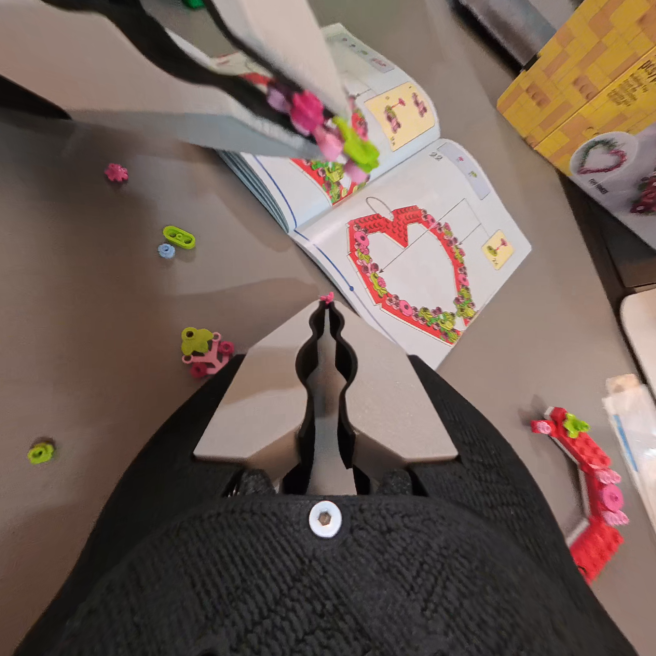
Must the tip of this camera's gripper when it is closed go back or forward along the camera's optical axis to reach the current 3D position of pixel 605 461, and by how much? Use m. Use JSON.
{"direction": "forward", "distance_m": 0.031}

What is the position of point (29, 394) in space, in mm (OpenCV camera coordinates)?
(-126, 28, 116)

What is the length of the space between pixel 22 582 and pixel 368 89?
318 mm

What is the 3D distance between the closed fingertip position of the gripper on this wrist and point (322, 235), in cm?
4.8

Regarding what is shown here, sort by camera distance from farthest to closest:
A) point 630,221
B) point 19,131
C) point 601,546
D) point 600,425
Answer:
1. point 630,221
2. point 600,425
3. point 601,546
4. point 19,131

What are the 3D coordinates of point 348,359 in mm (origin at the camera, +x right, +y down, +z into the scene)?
(8, 12, 101)

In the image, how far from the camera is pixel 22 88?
0.210 feet

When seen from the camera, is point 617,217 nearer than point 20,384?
No

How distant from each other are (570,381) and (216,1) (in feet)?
0.929

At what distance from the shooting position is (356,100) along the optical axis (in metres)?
0.192

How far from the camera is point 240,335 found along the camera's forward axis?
0.148 metres

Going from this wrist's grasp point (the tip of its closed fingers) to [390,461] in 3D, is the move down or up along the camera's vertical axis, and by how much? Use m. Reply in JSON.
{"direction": "down", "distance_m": 0.045}

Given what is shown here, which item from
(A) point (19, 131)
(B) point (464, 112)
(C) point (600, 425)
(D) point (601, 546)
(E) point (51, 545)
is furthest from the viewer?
(B) point (464, 112)

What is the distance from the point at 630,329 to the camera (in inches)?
9.59

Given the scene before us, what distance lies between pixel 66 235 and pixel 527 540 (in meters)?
0.203

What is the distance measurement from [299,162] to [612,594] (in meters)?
0.337

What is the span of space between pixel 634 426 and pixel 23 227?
42.2 cm

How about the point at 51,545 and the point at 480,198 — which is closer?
the point at 51,545

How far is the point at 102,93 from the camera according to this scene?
62 millimetres

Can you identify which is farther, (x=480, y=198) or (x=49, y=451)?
(x=480, y=198)

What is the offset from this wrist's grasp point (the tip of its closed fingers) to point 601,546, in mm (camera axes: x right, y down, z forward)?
(169, 148, 16)

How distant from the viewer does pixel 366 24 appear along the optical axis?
0.793ft

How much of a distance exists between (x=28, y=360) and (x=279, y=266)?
12.1 cm

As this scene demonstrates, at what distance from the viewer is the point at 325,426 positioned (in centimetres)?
15.0

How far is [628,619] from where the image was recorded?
177 mm

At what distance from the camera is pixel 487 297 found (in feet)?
0.679

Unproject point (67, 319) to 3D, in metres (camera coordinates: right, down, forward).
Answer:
(-0.120, -0.004, 0.126)
